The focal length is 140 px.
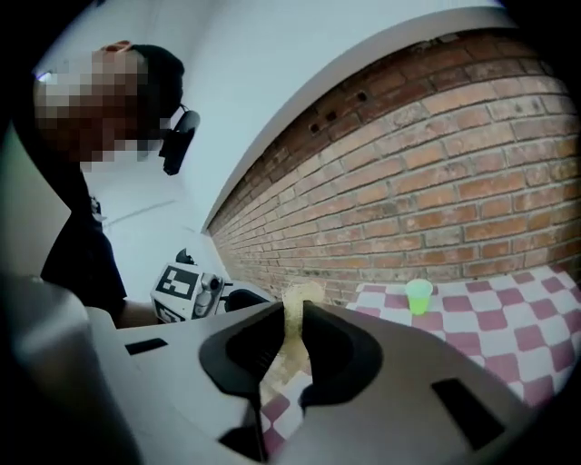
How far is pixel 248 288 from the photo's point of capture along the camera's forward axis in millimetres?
236

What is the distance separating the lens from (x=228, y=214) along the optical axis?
1.308 meters

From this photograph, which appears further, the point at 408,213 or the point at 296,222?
the point at 296,222

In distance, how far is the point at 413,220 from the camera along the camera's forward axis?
13.33 inches

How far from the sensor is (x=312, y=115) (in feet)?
1.390

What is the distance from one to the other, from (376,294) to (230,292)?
0.480 meters

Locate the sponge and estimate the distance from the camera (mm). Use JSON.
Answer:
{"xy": [302, 295], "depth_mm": 115}

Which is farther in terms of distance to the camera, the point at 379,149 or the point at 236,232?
the point at 236,232

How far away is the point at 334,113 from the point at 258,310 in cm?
57.5

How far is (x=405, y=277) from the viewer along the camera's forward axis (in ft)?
1.310

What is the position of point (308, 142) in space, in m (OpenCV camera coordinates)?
(0.061, -0.366, 0.485)

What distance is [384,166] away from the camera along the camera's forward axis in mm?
348

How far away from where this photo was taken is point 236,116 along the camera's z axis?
0.468 m

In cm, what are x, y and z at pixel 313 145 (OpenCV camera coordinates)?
(8.1, -34.3, 47.7)

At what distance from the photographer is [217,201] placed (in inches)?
40.75

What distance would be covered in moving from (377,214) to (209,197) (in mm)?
1226

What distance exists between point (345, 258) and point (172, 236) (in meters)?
2.680

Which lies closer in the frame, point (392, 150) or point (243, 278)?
point (392, 150)
